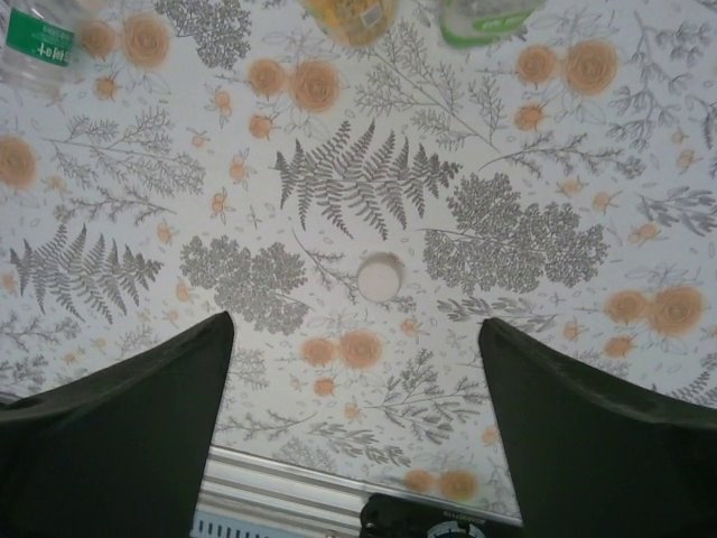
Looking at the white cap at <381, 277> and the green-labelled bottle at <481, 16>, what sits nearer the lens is the green-labelled bottle.
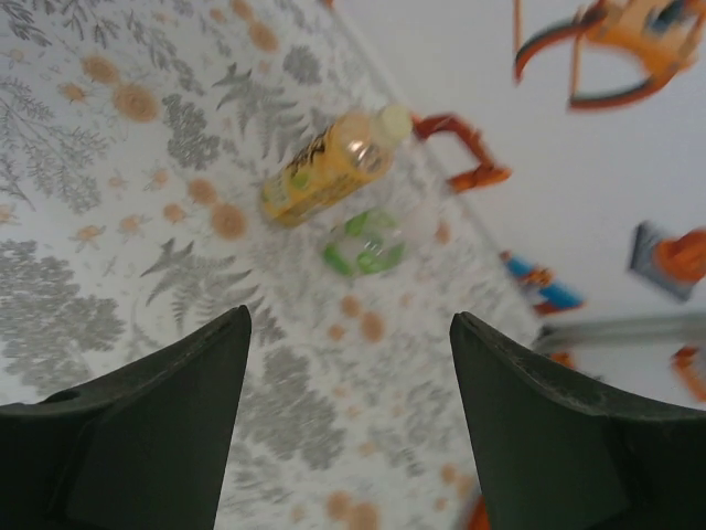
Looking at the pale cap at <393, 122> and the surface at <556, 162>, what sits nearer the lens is the pale cap at <393, 122>.
